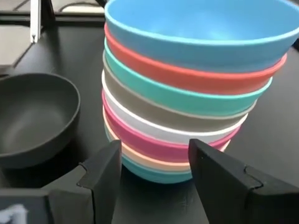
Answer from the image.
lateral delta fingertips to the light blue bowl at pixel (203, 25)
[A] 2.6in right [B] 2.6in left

[A]

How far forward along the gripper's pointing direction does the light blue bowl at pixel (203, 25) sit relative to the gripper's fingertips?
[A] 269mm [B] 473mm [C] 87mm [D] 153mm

[D]

